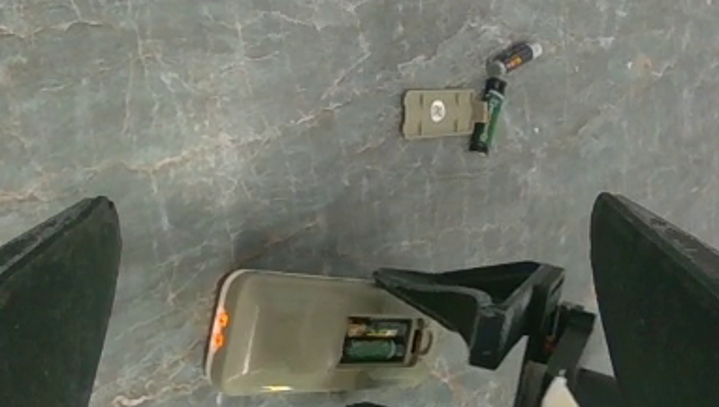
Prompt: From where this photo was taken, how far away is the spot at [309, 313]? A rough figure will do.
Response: about 35 centimeters

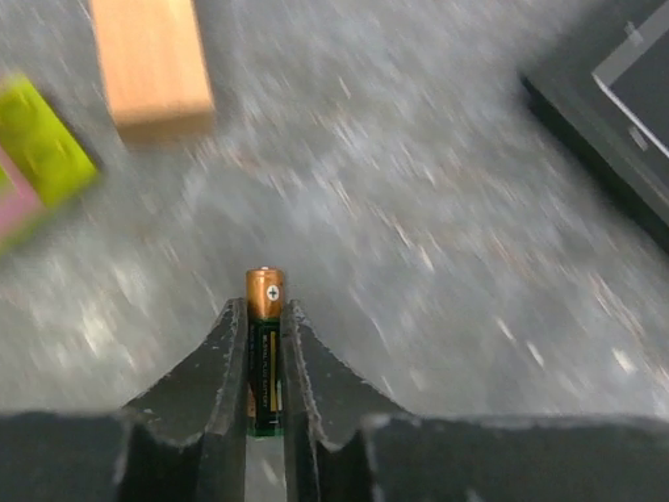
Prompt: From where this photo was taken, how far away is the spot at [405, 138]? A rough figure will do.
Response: about 17 centimeters

